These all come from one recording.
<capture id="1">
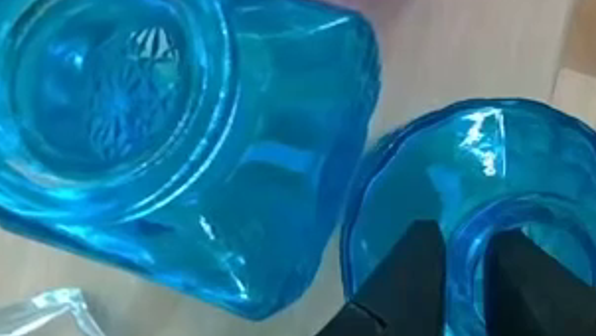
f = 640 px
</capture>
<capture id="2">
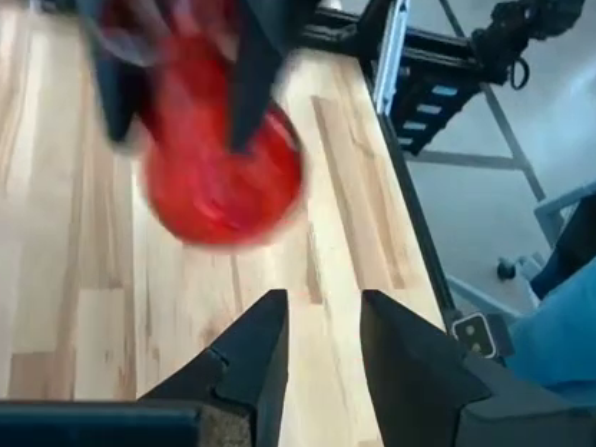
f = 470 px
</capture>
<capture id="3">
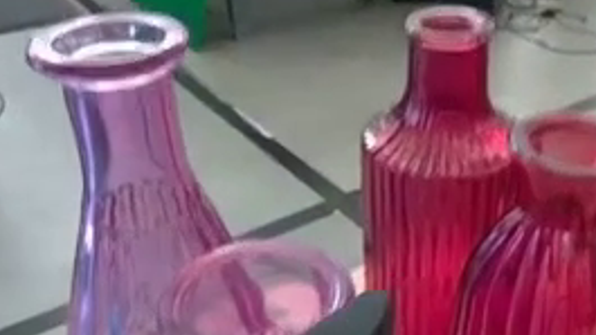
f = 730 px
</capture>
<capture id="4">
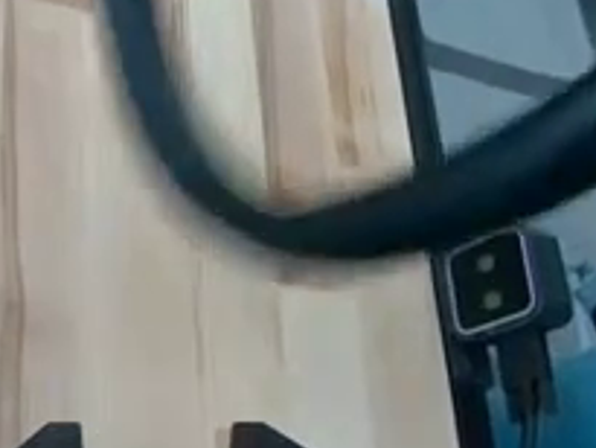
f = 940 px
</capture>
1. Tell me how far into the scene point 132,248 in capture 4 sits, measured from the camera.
Somewhere near 0.397 meters.
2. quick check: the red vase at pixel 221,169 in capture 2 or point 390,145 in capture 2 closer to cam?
The nearer one is the red vase at pixel 221,169 in capture 2.
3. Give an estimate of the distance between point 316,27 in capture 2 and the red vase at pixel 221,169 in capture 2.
I get 0.562 meters.
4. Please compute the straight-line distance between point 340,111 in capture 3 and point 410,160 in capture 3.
Estimated: 2.521 meters.
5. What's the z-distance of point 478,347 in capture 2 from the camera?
That's 0.455 meters.
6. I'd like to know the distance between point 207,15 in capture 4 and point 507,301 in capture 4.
They're about 0.197 meters apart.
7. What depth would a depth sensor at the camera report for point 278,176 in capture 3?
The depth is 2.367 meters.
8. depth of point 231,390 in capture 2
About 0.062 meters from the camera.
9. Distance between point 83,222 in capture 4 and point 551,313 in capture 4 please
It comes to 0.214 meters.
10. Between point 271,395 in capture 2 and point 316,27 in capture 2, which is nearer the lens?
It's point 271,395 in capture 2.
